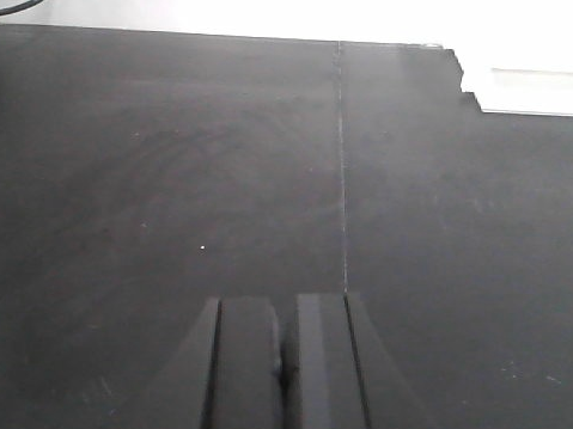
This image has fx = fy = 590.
Q: Which has more distance from the camera: the spot at pixel (413, 400) or the spot at pixel (525, 203)?
(a) the spot at pixel (525, 203)
(b) the spot at pixel (413, 400)
A: a
Q: I want to know how far the spot at pixel (286, 6) is from the spot at pixel (413, 400).
(a) 71.9 cm
(b) 41.0 cm
A: a
Q: How much distance separates the camera from the spot at pixel (287, 250)?
(a) 61.4 cm
(b) 24.2 cm
(c) 38.5 cm
A: c
Q: In this image, which is closer: the spot at pixel (286, 6) or the spot at pixel (544, 59)?
(a) the spot at pixel (544, 59)
(b) the spot at pixel (286, 6)
A: a
Q: What is the true 3D distance from the spot at pixel (525, 203) to the spot at pixel (77, 167)?
(a) 66.2 cm
(b) 242.7 cm
(c) 126.7 cm
(d) 34.6 cm
A: d
Q: Is the spot at pixel (250, 353) further back in the scene than the spot at pixel (77, 167)?
(a) No
(b) Yes
A: a
